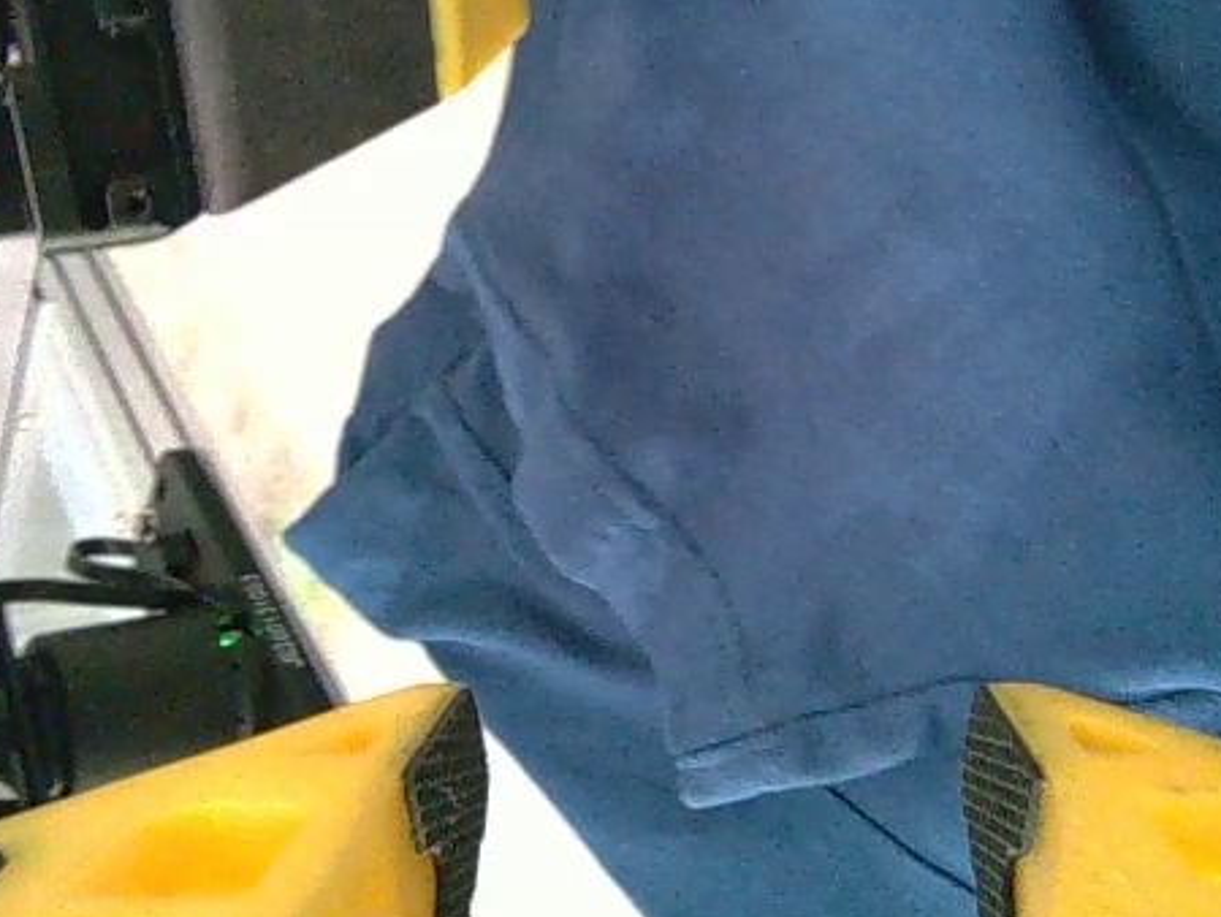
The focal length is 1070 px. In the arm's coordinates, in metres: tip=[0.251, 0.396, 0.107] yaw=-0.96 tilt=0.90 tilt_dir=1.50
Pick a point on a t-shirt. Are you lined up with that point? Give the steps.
T-shirt: at (937, 297)
Spot straight below the gripper: (1119, 607)
Error right in the picture ≈ -0.029 m
Error up in the picture ≈ 0.046 m
Picture right, in the arm's axes = (cos(yaw), sin(yaw)) = (cos(-0.96), sin(-0.96)) = (0.574, -0.819)
Picture up, in the arm's axes = (-sin(yaw), cos(yaw)) = (0.819, 0.574)
Move = error right × picture right + error up × picture up = -0.029 × (0.574, -0.819) + 0.046 × (0.819, 0.574) = (0.021, 0.050) m
Goal = tip + move = (0.251, 0.396) + (0.021, 0.050) = (0.272, 0.446) m
Distance to move = √(0.021² + 0.050²) = 0.054 m
Lined up (within 0.02 m)? 0.054 ≥ 0.02, so no
